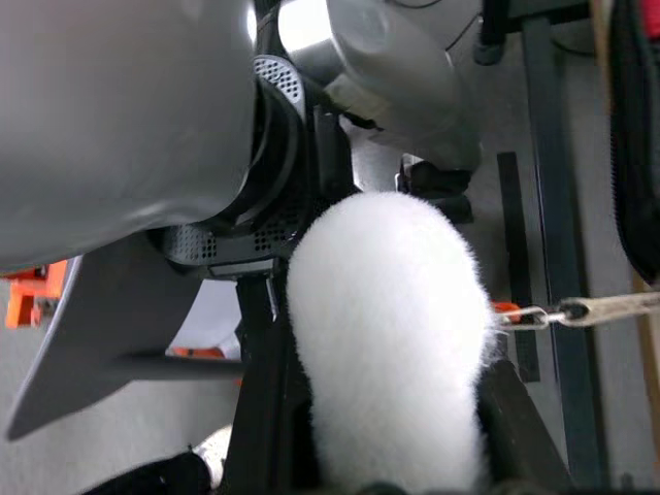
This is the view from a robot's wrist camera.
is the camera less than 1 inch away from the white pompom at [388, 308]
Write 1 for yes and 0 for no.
0
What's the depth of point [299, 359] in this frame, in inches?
2.6
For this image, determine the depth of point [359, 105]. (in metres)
0.323
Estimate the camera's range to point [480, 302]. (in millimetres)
66
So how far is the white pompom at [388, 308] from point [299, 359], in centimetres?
1.8
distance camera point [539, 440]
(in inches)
2.4
